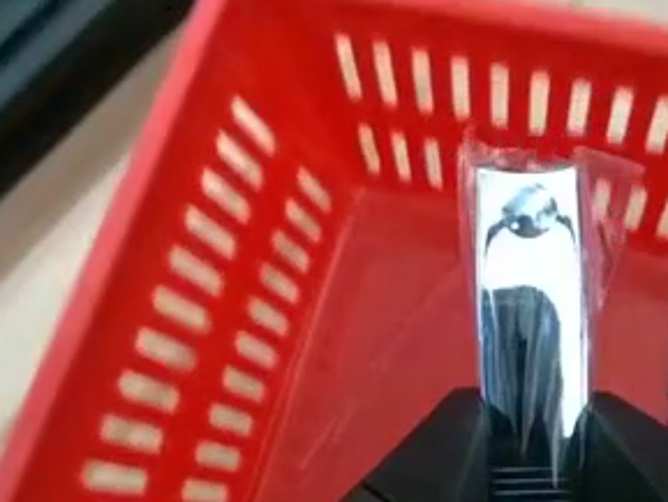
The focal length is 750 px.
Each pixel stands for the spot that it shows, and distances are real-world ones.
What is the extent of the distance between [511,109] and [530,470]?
0.065 m

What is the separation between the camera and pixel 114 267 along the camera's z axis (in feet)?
0.382

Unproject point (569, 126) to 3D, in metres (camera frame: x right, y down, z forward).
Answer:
(0.041, -0.022, 0.127)

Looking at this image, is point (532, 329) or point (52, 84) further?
point (52, 84)

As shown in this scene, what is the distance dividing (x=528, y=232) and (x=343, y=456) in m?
0.074

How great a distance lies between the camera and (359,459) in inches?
6.00

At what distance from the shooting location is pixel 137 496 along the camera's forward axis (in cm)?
12.7

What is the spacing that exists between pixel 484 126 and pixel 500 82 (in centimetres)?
1.1

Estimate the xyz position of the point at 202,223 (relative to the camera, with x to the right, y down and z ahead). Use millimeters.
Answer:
(-27, -5, 165)

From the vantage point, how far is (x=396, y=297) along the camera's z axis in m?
0.161

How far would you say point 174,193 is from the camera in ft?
0.410

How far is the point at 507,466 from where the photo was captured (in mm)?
92

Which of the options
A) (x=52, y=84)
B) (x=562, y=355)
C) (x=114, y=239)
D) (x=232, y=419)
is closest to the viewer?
(x=562, y=355)

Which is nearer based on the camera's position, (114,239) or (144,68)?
(114,239)

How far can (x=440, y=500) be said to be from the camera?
7.0cm

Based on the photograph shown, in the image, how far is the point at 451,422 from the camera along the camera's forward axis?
0.303ft

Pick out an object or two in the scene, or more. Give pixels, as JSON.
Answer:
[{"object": "red basket", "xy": [162, 341]}]
